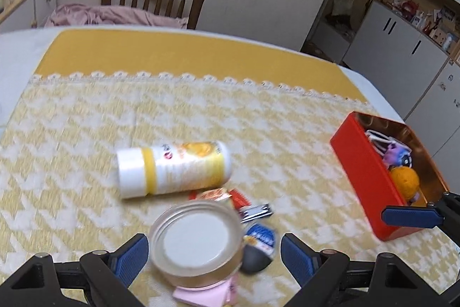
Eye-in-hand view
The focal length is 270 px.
**Checking: how far is the pink flat packet at pixel (205, 295) from my camera right now?
Options: 10.4 cm | 5.8 cm | 3.3 cm | 18.5 cm**
18.5 cm

**How wide is the white-and-yellow cylindrical bottle at pixel (173, 169), for grasping purposes?
Options: 8.3 cm | 15.8 cm | 4.4 cm**
4.4 cm

**Give an estimate of the overall length of the white-and-yellow cylindrical bottle at pixel (173, 169).
Options: 3.3 cm | 10.5 cm | 5.9 cm**
10.5 cm

